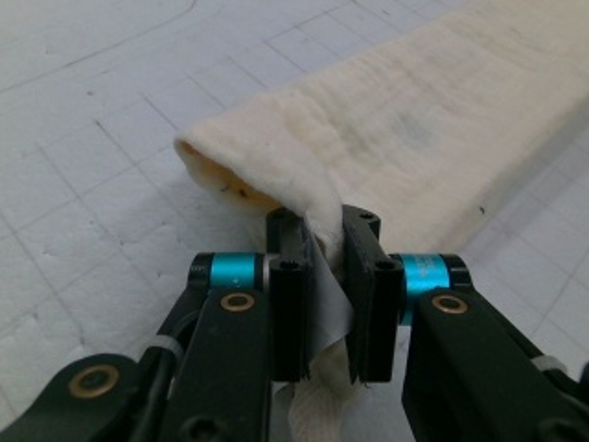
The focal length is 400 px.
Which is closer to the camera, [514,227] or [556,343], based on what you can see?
[556,343]

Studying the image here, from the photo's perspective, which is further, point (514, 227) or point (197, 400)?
point (514, 227)

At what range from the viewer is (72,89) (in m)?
0.14

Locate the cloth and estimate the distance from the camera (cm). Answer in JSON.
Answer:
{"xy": [442, 118], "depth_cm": 13.8}

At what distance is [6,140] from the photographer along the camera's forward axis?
126mm

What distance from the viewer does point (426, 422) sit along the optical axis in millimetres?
72

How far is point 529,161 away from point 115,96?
0.14 m

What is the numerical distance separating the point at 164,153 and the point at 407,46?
0.10 m

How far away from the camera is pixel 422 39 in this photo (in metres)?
0.15

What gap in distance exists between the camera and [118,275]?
108mm

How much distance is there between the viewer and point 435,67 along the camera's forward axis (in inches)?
5.85

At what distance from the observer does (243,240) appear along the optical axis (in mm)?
98

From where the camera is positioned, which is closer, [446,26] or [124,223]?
[124,223]

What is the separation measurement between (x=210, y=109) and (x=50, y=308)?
0.08m

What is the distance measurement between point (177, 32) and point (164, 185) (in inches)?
3.16

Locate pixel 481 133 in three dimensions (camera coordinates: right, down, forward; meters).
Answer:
(0.062, -0.029, 0.135)

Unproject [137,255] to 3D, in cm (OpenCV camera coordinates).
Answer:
(-4.5, 1.0, 11.2)

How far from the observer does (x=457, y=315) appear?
0.223 ft
